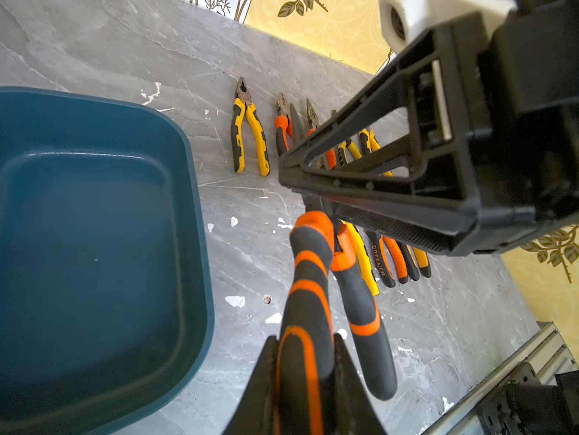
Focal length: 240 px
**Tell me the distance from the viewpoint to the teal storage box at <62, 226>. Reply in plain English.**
I'd estimate 22.9 cm.

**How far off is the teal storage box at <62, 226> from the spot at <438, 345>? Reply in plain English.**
49.6 cm or so.

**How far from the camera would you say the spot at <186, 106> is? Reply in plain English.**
Looks like 34.7 cm.

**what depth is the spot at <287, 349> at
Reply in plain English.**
The camera is 7.1 cm from the spot at <287, 349>.

